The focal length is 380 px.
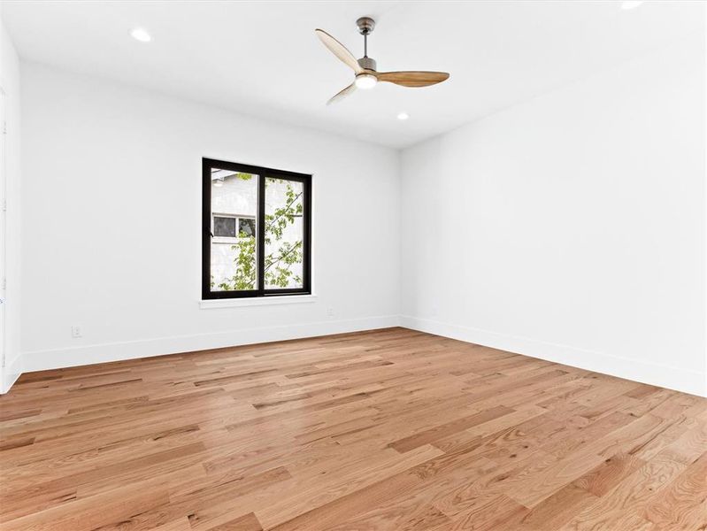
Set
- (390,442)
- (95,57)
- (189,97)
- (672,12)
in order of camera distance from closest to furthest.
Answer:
(390,442), (672,12), (95,57), (189,97)

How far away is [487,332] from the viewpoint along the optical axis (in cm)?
449

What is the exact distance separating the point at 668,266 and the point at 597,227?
2.10 feet

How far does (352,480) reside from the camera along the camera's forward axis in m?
1.71

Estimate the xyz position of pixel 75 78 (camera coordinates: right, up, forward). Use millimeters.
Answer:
(-2617, 1763, 3576)

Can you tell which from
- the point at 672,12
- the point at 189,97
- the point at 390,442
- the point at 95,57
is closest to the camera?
the point at 390,442

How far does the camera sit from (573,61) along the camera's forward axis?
10.7 ft

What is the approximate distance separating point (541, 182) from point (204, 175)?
3.69 m

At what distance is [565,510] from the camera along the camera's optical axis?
1513 millimetres

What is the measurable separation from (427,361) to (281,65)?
310 centimetres

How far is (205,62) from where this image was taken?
333 centimetres

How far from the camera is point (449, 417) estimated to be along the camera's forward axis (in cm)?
241

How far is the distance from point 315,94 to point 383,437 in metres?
3.36

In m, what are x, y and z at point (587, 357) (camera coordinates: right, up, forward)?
(2.18, -0.86, 3.54)

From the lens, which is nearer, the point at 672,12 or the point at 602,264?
the point at 672,12

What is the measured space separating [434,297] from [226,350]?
110 inches

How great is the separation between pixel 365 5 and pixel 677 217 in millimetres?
2861

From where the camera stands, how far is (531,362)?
12.4ft

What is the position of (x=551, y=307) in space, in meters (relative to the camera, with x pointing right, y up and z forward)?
(2.01, -0.43, 3.86)

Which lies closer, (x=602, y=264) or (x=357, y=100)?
(x=602, y=264)

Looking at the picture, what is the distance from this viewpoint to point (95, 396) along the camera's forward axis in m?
2.76

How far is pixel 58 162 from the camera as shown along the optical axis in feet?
11.5

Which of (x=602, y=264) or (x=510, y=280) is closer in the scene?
(x=602, y=264)
